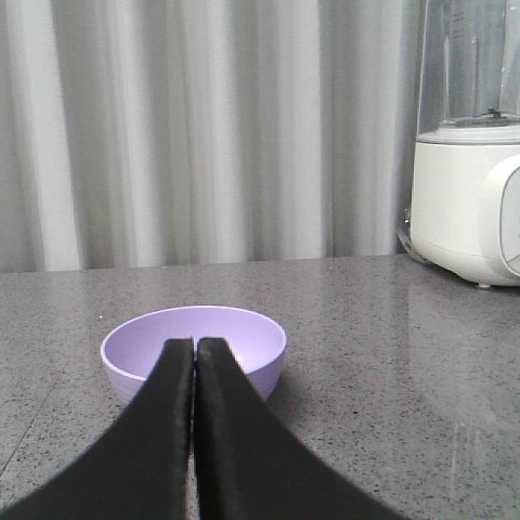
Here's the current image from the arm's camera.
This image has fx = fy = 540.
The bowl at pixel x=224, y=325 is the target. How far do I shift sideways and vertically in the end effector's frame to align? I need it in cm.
2.4 centimetres right, 15.3 centimetres down
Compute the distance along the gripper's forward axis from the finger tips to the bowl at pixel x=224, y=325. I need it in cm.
28.9 centimetres
